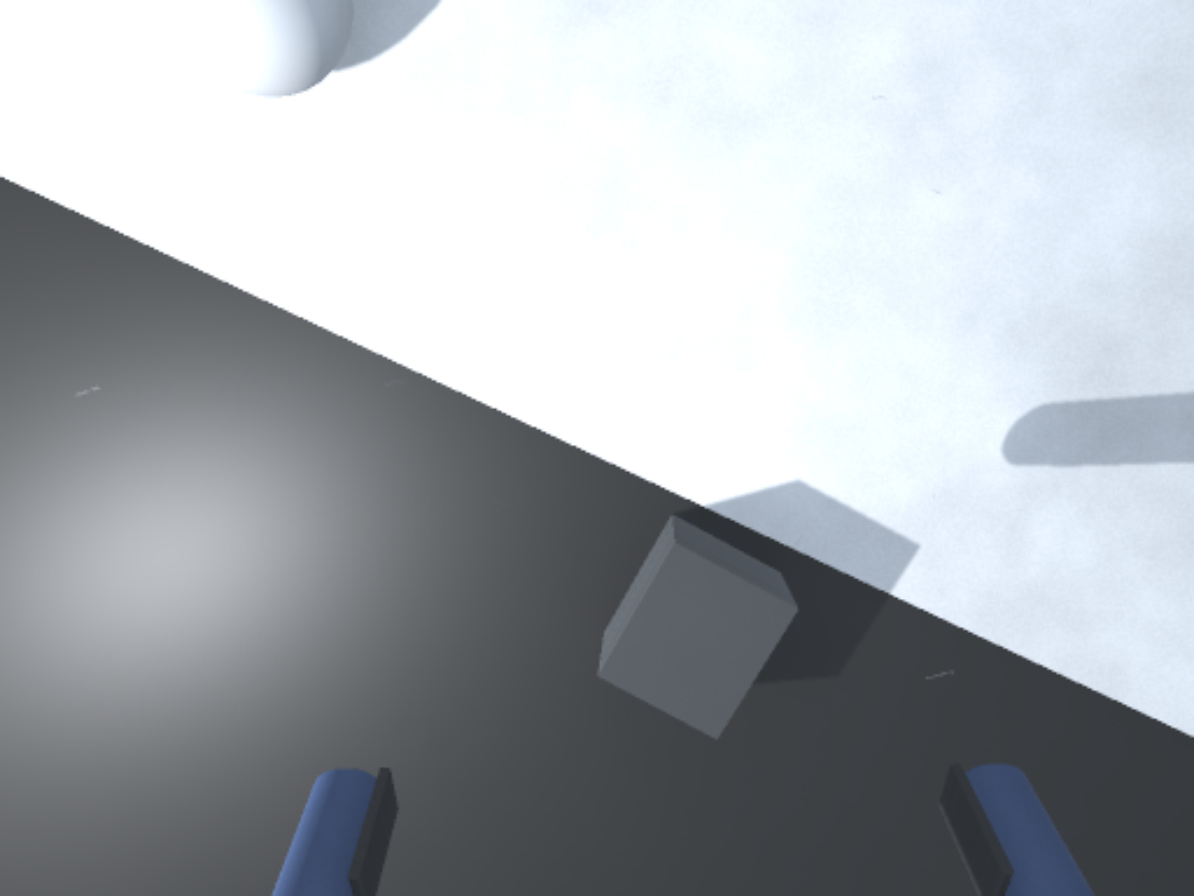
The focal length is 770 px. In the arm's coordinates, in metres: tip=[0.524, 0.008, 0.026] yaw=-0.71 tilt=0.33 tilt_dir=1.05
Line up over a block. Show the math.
Block: at (696, 626)
Where the gripper would land: (662, 618)
Offset right in the image ≈ 0.008 m
Offset up in the image ≈ -0.002 m
Image right, in the arm's axes = (cos(yaw), sin(yaw)) = (cos(-0.71), sin(-0.71)) = (0.758, -0.652)
Image up, in the arm's axes = (-sin(yaw), cos(yaw)) = (0.652, 0.758)
Move = offset right × image right + offset up × image up = 0.008 × (0.758, -0.652) + (-0.002) × (0.652, 0.758) = (0.005, -0.007) m
Target = tip + move = (0.524, 0.008) + (0.005, -0.007) = (0.529, 0.001) m
Distance to move = √(0.005² + (-0.007)²) = 0.009 m
Lined up before moving (within 0.02 m)? 0.009 < 0.02, so yes
